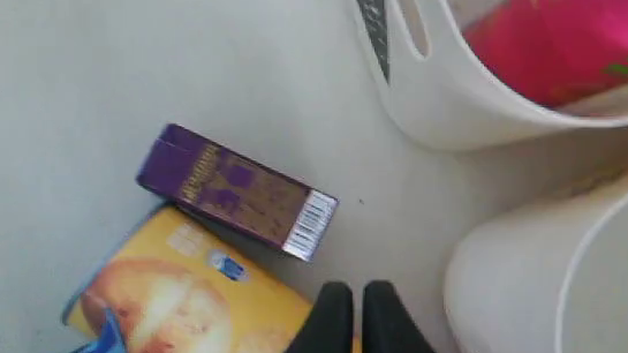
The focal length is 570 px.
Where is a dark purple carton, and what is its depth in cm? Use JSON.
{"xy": [193, 171], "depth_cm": 25.1}
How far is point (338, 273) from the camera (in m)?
0.306
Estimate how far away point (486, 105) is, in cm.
19.1
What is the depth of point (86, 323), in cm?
22.7
